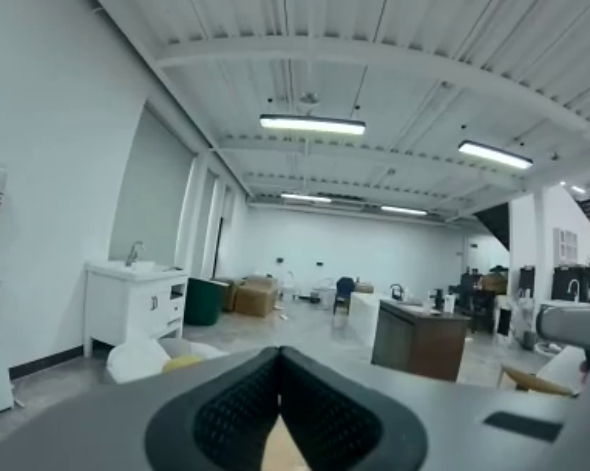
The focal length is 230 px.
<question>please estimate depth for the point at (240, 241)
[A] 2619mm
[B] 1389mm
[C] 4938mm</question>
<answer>C</answer>
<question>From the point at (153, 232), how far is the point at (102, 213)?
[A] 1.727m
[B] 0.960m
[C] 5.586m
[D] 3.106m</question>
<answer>B</answer>
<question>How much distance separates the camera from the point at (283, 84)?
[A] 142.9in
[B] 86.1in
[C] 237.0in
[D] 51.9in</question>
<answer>B</answer>
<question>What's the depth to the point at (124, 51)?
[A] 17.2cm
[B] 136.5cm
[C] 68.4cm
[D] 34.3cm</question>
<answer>B</answer>
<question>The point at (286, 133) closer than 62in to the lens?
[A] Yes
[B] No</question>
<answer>B</answer>
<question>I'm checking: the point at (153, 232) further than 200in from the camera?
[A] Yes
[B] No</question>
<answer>B</answer>
